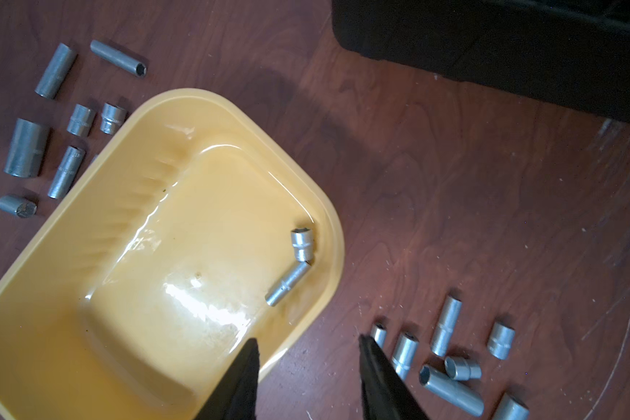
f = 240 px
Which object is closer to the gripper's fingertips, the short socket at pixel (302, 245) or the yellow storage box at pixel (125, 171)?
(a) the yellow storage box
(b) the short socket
b
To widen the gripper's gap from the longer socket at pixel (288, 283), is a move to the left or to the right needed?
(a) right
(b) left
a
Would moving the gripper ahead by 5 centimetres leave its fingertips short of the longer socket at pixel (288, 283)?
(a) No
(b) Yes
b
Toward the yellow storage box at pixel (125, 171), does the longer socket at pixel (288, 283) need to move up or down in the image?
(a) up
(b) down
a
